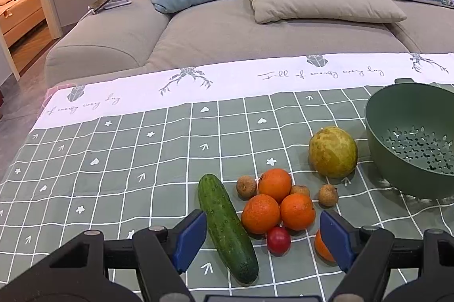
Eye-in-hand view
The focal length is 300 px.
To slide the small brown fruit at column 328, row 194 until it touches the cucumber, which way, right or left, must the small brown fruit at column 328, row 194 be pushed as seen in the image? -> left
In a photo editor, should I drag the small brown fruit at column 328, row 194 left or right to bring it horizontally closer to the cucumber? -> left
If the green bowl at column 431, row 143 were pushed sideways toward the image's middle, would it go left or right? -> left
